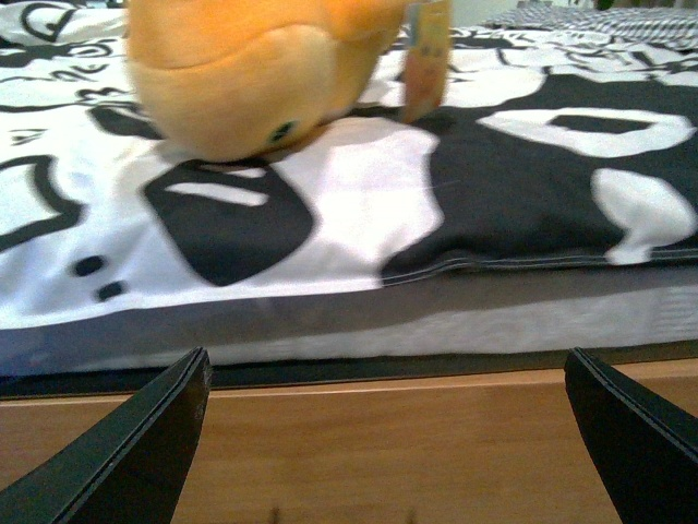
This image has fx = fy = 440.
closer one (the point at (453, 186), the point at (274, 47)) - The point at (274, 47).
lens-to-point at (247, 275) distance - 19.7 centimetres.
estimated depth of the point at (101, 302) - 19.5 centimetres.
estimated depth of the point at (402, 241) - 20.1 centimetres.
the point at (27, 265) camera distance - 18.8 centimetres.
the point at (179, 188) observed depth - 21.4 centimetres.
